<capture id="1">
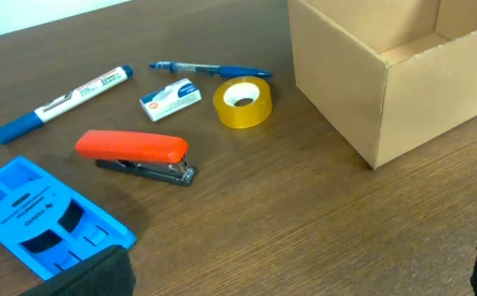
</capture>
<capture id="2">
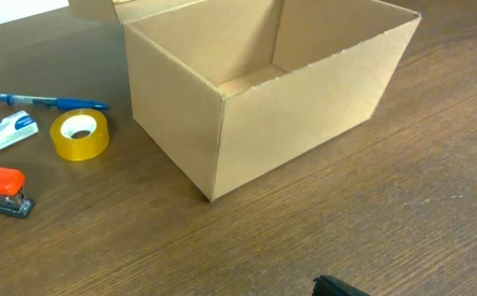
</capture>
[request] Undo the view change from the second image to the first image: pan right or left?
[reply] Right
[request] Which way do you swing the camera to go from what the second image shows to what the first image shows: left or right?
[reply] Left
